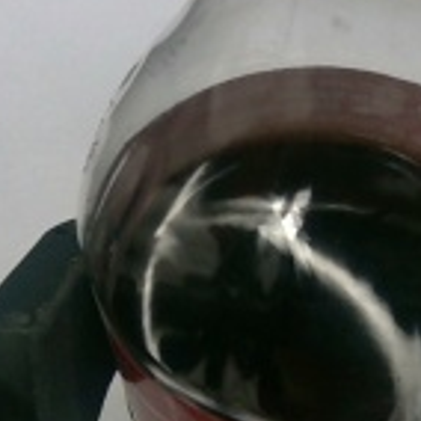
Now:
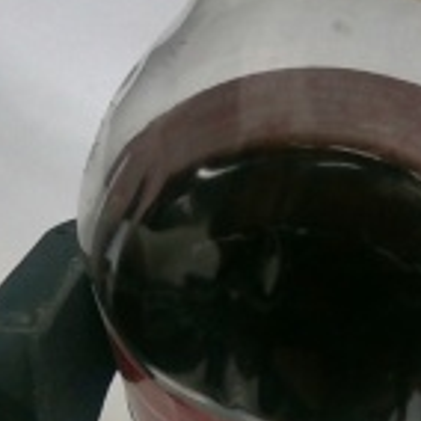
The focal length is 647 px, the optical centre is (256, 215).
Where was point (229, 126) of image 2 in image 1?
moved
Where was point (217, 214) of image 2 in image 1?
moved
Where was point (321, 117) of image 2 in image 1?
moved
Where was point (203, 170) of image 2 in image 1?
moved
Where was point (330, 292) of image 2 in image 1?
moved
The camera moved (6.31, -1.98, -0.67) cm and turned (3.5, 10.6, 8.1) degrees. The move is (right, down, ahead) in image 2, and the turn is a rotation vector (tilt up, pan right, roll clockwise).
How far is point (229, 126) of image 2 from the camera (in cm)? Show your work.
Same point in image 1: it moved, so can't triangulate
Depth: about 6.5 cm
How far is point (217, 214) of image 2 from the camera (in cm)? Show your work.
Same point in image 1: it moved, so can't triangulate
Depth: about 6.6 cm
